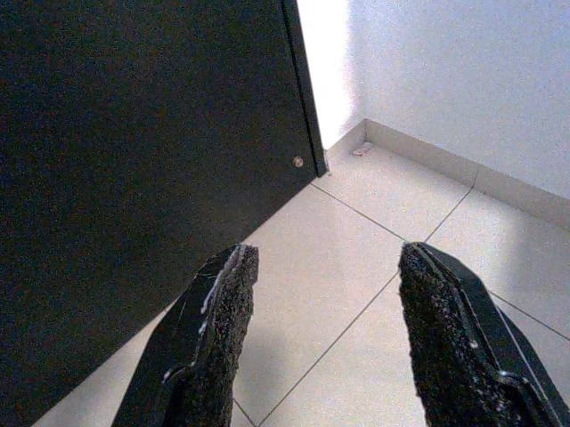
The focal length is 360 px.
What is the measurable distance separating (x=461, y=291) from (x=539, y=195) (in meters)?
1.01

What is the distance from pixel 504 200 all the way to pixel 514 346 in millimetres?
1060

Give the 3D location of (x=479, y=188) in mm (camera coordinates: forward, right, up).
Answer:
(1010, 540, 50)

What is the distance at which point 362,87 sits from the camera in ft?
3.57

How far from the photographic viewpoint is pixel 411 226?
0.99 m

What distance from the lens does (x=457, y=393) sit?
0.07 meters

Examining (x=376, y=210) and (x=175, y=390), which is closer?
(x=175, y=390)

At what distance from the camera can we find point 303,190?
1154 mm

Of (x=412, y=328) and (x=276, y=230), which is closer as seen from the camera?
(x=412, y=328)

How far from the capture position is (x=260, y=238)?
107.0 centimetres

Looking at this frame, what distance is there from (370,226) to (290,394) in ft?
1.58

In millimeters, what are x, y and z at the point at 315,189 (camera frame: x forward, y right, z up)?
(1149, 89, 55)

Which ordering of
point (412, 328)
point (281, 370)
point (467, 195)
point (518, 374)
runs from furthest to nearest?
1. point (467, 195)
2. point (281, 370)
3. point (412, 328)
4. point (518, 374)

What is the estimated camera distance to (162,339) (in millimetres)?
71

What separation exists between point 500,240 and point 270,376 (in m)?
0.66

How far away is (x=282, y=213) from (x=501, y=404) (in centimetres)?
105.0

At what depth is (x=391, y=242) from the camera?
3.177 feet

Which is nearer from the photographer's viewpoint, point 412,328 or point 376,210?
point 412,328

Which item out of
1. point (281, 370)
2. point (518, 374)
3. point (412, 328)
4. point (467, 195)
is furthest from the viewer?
point (467, 195)

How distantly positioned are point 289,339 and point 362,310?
0.19 m

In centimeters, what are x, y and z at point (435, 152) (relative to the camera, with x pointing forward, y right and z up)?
(104.7, 42.9, 15.6)

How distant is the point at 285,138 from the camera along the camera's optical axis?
3.214 ft

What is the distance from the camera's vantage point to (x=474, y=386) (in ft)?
0.21
